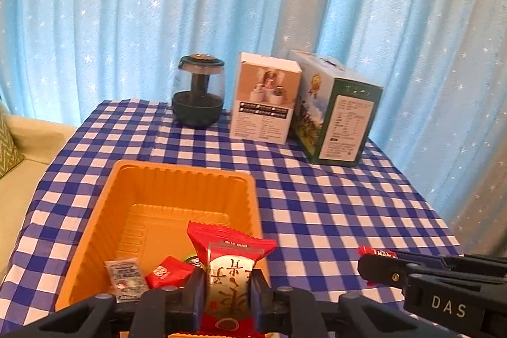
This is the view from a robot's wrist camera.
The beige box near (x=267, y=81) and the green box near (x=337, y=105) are 16 centimetres apart.
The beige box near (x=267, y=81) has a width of 14 centimetres.
